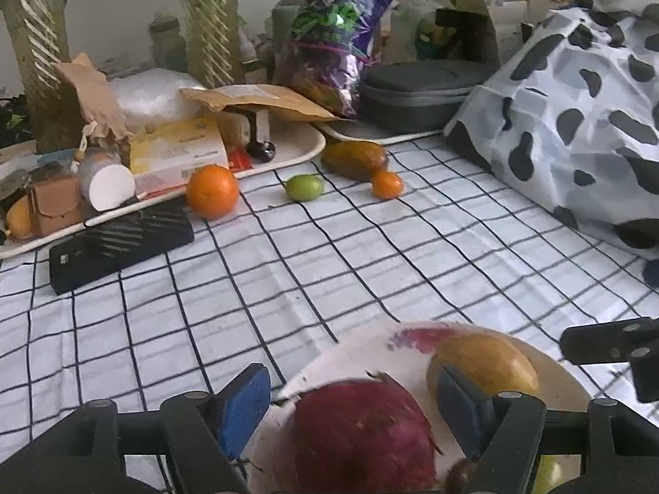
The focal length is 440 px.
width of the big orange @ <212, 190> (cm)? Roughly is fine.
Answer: Approx. 5cm.
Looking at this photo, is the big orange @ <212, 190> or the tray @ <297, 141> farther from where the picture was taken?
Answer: The tray.
